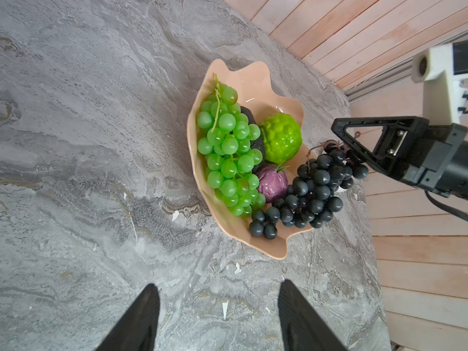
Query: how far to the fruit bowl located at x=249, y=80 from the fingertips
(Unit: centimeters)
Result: The fruit bowl located at x=249, y=80 is 27.0 cm away.
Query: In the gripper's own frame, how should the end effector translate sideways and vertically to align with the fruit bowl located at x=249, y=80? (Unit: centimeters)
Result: It's 4.2 cm to the right and 5.6 cm up.
